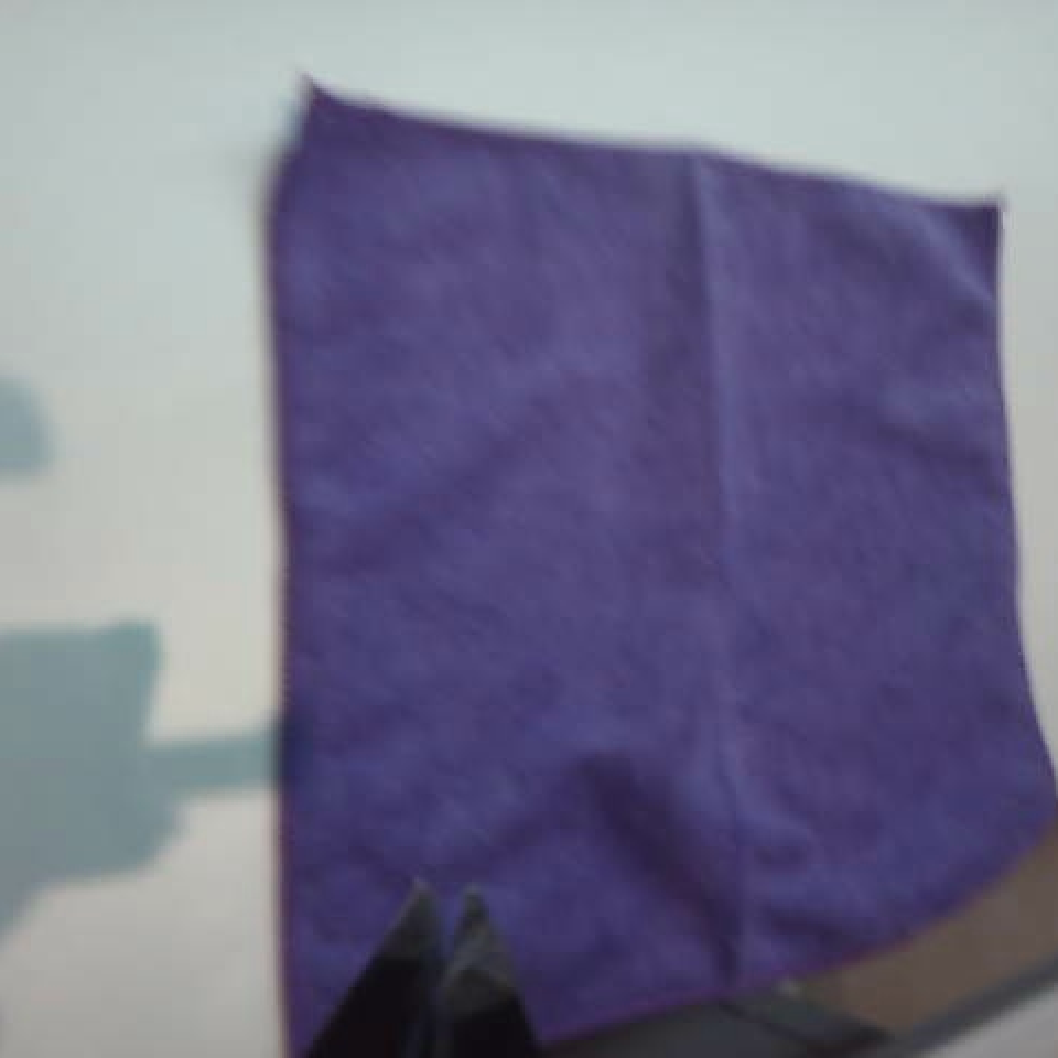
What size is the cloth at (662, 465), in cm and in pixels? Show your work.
Actual size ≈ 29.0 cm
Endpoints: (657, 151), (673, 1004)
Apparent size = √((673 - 657)² + (1004 - 151)²) = 853 px
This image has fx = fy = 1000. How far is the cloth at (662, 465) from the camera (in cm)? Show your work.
Depth = focal length · actual size / apparent size = 1000 · 29.0 / 853 = 34.0 cm
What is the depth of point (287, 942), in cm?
28.1
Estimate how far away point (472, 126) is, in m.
0.328
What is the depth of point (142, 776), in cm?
27.0
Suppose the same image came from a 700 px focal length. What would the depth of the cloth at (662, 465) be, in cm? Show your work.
Depth = focal length · actual size / apparent size = 700 · 29.0 / 853 = 23.8 cm
